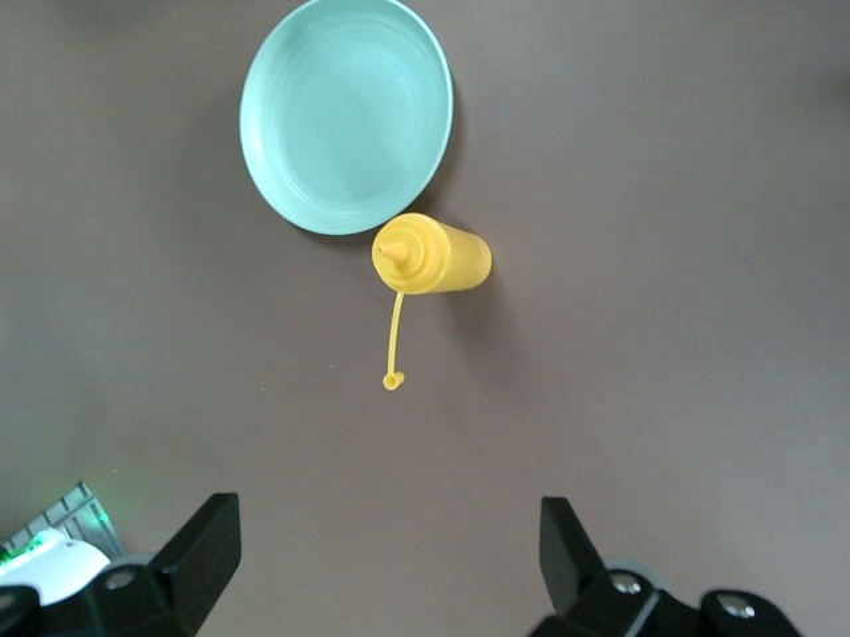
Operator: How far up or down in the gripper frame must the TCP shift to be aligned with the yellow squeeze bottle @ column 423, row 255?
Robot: 0.081m up
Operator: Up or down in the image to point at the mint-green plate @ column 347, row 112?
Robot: up
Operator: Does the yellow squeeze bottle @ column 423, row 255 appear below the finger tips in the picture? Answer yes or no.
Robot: no
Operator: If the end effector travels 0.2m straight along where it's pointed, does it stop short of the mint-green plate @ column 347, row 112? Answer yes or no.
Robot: yes
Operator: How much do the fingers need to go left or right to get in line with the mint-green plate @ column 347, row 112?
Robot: 0.057m to the left
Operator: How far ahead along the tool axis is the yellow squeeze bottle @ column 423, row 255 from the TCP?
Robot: 0.134m
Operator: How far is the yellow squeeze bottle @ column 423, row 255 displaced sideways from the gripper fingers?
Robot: 0.009m to the right
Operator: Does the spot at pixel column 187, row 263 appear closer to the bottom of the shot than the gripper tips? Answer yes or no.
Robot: no
